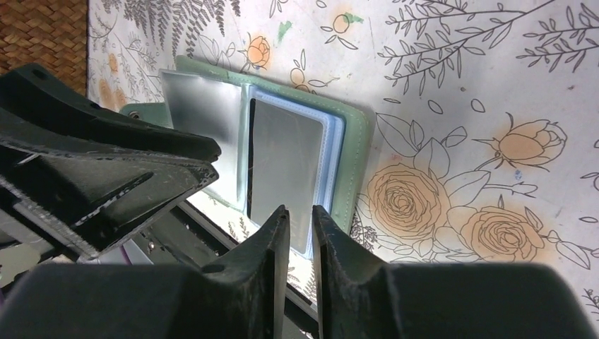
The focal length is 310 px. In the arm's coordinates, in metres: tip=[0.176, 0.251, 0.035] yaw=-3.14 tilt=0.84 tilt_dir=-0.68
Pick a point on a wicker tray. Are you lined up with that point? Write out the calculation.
Wicker tray: pixel (42, 24)
Going straight down, the gripper lands at: (326, 195)
Offset right in the picture ≈ -0.313 m
Offset up in the picture ≈ 0.097 m
Picture right, in the arm's axes = (cos(yaw), sin(yaw)) = (cos(-3.14), sin(-3.14)) = (-1.000, -0.002)
Picture up, in the arm's axes = (-sin(yaw), cos(yaw)) = (0.002, -1.000)
Move = offset right × picture right + offset up × picture up = -0.313 × (-1.000, -0.002) + 0.097 × (0.002, -1.000) = (0.313, -0.096) m
Target = tip + move = (0.176, 0.251) + (0.313, -0.096) = (0.489, 0.155) m
Distance to move = √(0.313² + (-0.096)²) = 0.327 m
Lined up (within 0.02 m)? 0.327 ≥ 0.02, so no
